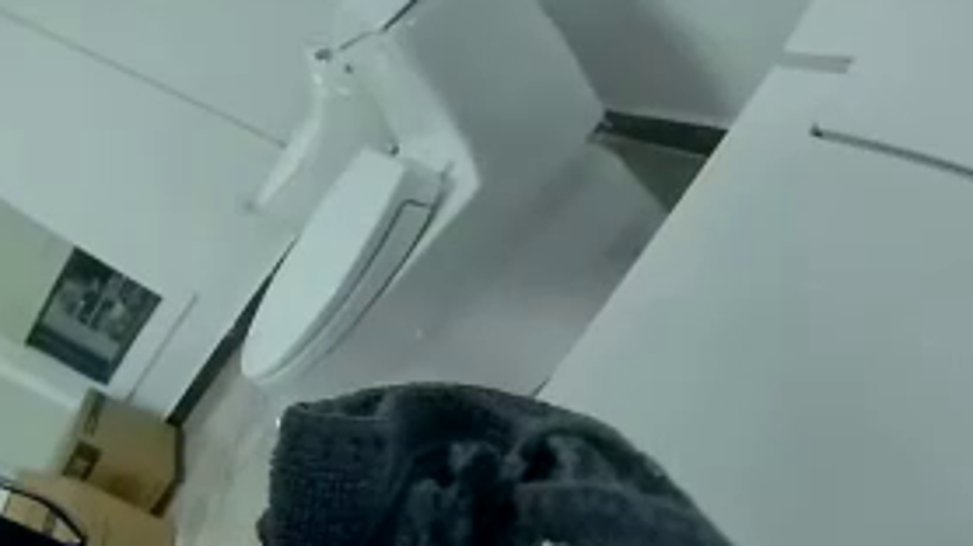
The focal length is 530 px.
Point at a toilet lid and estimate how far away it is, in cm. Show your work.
Location: (365, 225)
Edge pixels: (268, 372), (408, 162)
Size in the image = sqrt((408 - 268)^2 + (372 - 162)^2) = 252 px
Actual size ≈ 36.2 cm
Distance from the camera = focal length * actual size / size in the image = 530 * 36.2 / 252 = 76.1 cm
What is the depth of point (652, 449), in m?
0.22
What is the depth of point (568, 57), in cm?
66.2
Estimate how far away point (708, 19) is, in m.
0.60
